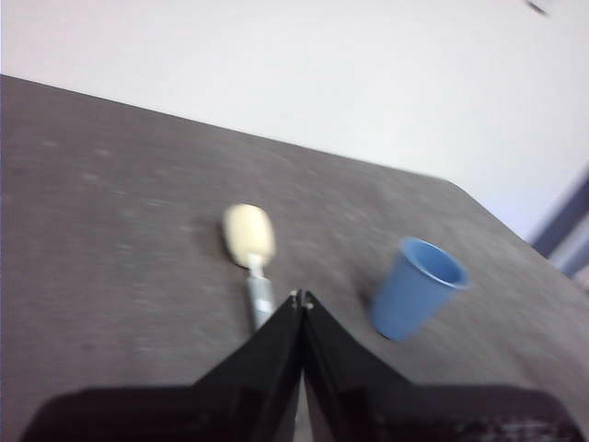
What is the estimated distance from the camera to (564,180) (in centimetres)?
138.5

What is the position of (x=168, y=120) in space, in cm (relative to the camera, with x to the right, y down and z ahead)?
(-24.2, -18.6, 76.6)

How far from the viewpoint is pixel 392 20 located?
82.9 cm

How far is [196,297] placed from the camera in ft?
1.419

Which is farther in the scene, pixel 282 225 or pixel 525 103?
pixel 525 103

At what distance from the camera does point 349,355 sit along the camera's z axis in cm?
9.0

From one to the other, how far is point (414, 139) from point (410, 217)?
0.268 m

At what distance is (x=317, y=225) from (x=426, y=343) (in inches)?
9.64

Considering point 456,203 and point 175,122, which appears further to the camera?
point 456,203

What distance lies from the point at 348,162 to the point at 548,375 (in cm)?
58.5

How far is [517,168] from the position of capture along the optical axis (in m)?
1.257

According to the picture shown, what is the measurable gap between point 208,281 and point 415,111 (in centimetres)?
72.4

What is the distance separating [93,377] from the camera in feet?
1.050

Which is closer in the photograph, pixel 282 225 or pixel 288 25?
pixel 282 225

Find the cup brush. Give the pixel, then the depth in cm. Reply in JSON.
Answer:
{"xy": [250, 241], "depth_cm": 48.1}

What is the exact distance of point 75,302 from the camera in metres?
0.367

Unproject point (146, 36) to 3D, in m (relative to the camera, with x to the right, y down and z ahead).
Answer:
(-0.251, -0.301, 0.683)

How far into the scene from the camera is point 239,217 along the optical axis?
0.499 meters
